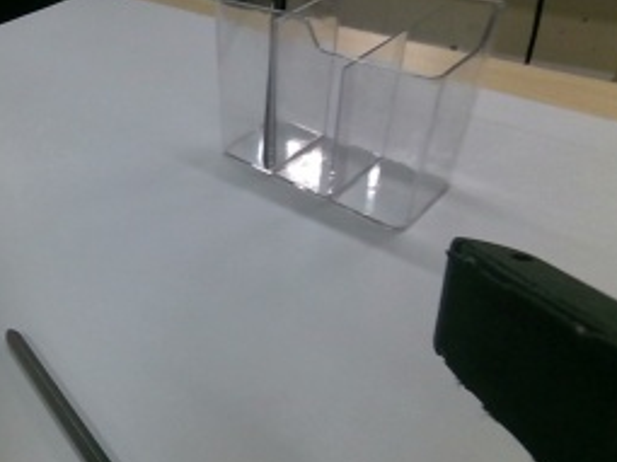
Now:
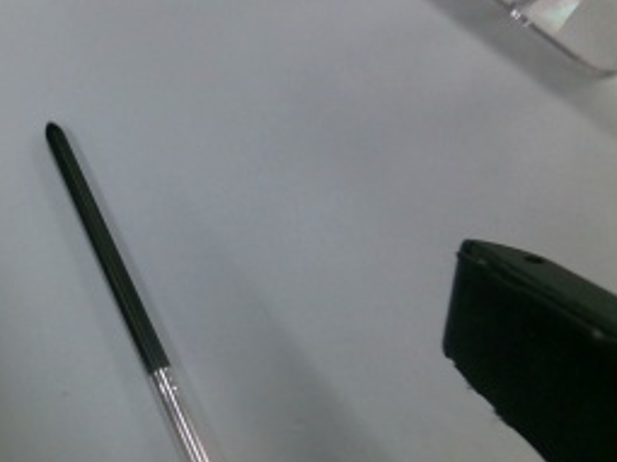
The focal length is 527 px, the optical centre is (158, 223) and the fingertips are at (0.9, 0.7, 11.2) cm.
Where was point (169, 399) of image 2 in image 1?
out of view
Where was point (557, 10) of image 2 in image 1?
[360, 196]
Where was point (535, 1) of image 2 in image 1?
[343, 193]
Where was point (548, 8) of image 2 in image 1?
[353, 196]
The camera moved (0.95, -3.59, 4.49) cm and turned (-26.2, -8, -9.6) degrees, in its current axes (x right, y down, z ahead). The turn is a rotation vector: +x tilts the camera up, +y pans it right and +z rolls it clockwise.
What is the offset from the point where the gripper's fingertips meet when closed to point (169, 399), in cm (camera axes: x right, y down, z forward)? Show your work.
In image 1: out of view, so can't triangulate
Estimated depth ≈ 15.6 cm
Right of the camera = (x − centre x) × depth ÷ focal length = (169 − 158) × 15.6 ÷ 527 = 0.3 cm
Down from the camera = (y − centre y) × depth ÷ focal length = (399 − 223) × 15.6 ÷ 527 = 5.2 cm
Offset = (right, down, depth) − fingertips = (0.3, 5.2, 15.6) − (0.9, 0.7, 11.2) = (-0.6, 4.5, 4.4) cm
Is that point where the fingertips would close? no
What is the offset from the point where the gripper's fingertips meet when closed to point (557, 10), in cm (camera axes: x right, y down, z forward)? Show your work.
In image 1: (360, 196)
Lens distortion: too large to triangulate
Estimated depth ≈ 18.7 cm
Right of the camera = (x − centre x) × depth ÷ focal length = (557 − 158) × 18.7 ÷ 527 = 14.2 cm
Down from the camera = (y − centre y) × depth ÷ focal length = (10 − 223) × 18.7 ÷ 527 = -7.6 cm
Offset = (right, down, depth) − fingertips = (14.2, -7.6, 18.7) − (0.9, 0.7, 11.2) = (13.3, -8.3, 7.5) cm
Is that point where the fingertips would close? no
